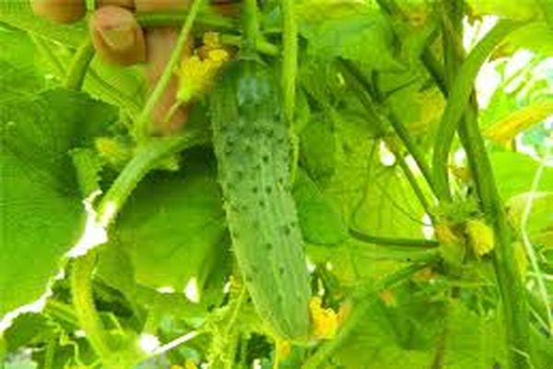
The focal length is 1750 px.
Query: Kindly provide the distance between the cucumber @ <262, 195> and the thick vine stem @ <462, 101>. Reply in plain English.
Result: Close to 126 mm.
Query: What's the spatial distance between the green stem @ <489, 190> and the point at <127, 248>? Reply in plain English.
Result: It's about 178 mm.
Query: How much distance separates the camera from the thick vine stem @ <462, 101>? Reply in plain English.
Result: About 830 mm.
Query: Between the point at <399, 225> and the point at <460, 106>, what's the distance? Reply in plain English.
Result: That's roughly 166 mm.
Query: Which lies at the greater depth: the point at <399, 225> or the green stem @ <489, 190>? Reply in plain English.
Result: The point at <399, 225> is the farther one.
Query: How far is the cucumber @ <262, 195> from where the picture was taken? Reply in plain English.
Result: That's 757 mm.
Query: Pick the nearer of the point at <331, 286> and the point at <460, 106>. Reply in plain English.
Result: That would be the point at <460, 106>.
